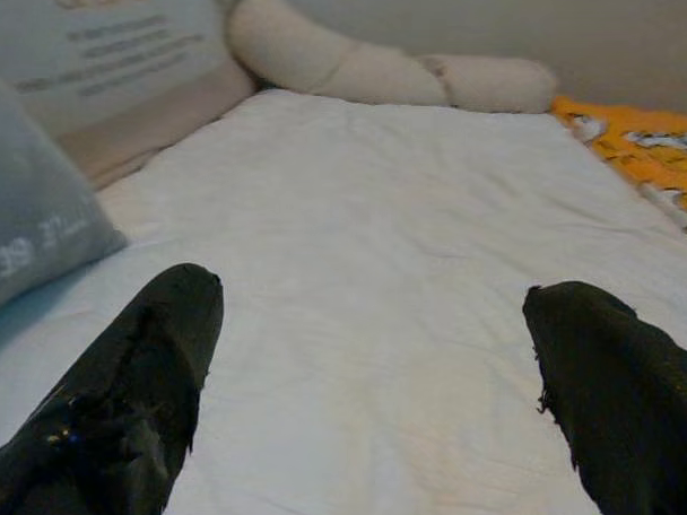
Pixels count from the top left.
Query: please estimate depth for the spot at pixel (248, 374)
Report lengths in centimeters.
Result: 34.1 cm.
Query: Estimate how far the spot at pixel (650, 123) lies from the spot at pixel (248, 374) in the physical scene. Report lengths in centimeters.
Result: 102.9 cm.
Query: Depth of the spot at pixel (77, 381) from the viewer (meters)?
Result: 0.062 m.
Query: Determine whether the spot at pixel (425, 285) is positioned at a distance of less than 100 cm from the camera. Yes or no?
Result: Yes.
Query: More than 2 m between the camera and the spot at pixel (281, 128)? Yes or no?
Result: No.
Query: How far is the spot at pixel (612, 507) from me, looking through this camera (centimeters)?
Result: 7.2 cm.
